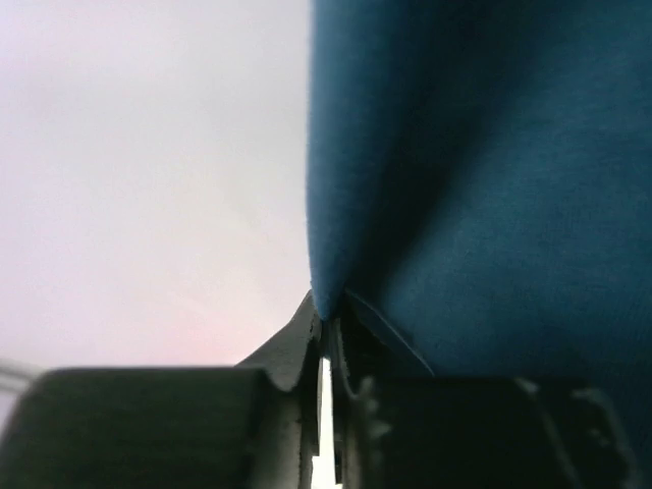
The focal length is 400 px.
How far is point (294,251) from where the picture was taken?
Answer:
38.6 cm
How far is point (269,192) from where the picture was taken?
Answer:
33.0 cm
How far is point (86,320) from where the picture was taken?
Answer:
46.0 cm
